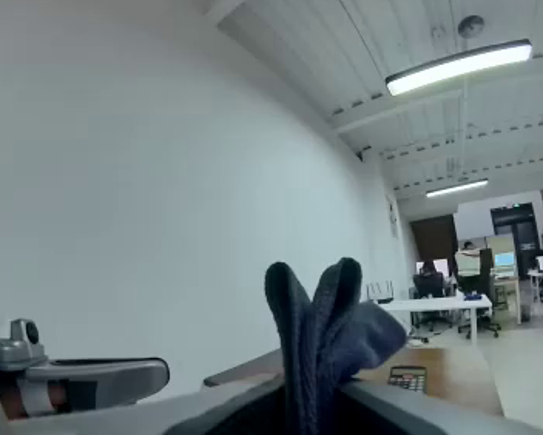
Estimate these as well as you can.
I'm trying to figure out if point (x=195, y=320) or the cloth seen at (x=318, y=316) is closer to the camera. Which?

The cloth seen at (x=318, y=316).

